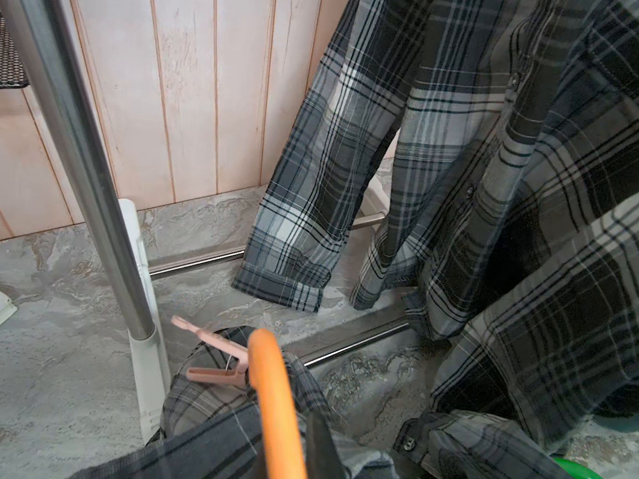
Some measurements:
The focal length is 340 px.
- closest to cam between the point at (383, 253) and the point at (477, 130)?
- The point at (477, 130).
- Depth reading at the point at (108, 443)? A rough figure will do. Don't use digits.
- Thirty-one centimetres.
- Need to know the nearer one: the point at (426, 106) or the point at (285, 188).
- The point at (426, 106).
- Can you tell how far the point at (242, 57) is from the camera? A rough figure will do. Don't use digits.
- Forty-three centimetres.
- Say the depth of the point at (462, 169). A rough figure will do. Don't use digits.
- Thirty-two centimetres.
